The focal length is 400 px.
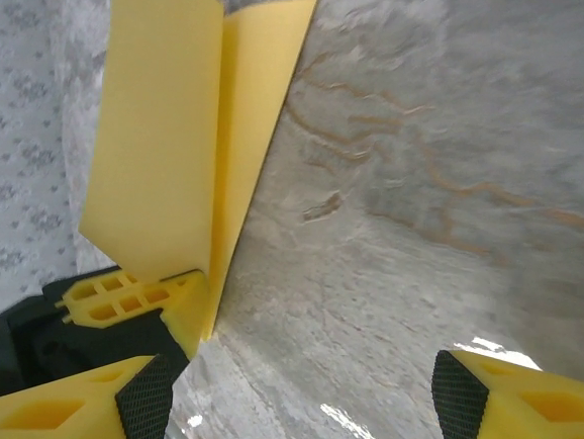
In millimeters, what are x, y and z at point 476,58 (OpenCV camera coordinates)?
(47, -41, 99)

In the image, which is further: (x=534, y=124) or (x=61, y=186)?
(x=61, y=186)

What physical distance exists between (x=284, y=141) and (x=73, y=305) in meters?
0.115

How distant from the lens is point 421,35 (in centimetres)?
11.0

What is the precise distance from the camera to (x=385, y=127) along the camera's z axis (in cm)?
12.4

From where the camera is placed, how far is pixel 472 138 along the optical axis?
102mm

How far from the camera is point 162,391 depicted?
3.53 inches

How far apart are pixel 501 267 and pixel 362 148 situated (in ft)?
0.189

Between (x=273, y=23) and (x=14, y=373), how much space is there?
164 mm

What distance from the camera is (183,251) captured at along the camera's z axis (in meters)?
0.190

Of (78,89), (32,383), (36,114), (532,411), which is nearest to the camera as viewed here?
(532,411)

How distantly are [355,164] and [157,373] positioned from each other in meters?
0.089

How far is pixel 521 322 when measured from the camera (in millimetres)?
97

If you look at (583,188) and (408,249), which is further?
(408,249)

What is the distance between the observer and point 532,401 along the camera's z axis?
6.9cm

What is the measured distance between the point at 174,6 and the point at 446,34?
0.103m

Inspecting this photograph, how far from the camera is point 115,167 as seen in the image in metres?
0.155

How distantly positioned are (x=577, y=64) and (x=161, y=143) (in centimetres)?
14.0

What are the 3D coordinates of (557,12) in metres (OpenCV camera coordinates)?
(0.057, -0.045, 0.084)

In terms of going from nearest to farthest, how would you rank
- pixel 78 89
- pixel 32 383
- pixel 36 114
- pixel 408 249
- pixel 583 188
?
pixel 583 188 → pixel 408 249 → pixel 32 383 → pixel 78 89 → pixel 36 114

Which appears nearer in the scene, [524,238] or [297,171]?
[524,238]

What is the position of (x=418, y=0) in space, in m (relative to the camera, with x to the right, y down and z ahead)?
(0.036, -0.061, 0.110)

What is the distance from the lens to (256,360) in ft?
0.686
